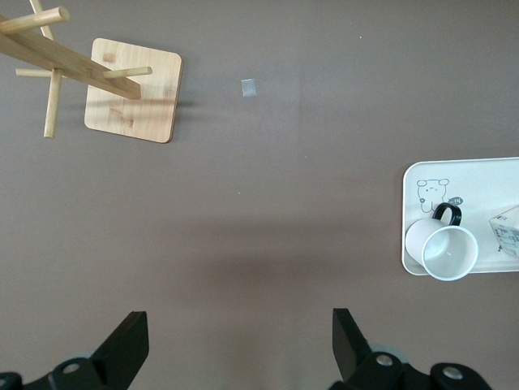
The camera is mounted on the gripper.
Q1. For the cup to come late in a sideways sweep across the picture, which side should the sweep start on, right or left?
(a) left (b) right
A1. a

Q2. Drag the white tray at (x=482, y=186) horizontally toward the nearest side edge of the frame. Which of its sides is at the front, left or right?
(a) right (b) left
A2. a

